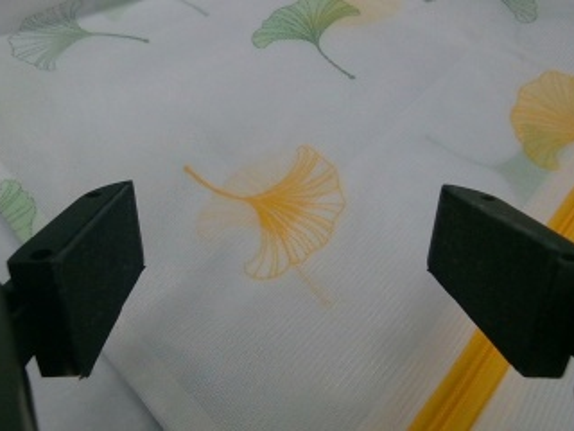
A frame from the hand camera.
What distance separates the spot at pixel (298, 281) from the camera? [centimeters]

13.0 cm

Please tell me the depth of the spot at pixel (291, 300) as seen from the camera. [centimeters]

12.7 cm

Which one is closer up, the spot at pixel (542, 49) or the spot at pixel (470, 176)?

the spot at pixel (470, 176)

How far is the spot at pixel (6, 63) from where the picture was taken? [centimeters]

16.9 cm

